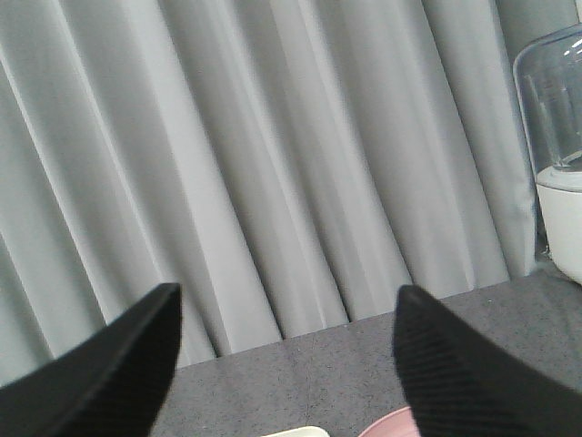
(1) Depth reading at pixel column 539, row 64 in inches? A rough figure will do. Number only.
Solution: 26
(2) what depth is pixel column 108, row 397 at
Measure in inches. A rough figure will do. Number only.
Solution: 3
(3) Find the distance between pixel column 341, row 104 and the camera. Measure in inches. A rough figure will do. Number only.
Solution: 29
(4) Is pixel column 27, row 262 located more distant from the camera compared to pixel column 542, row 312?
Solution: yes
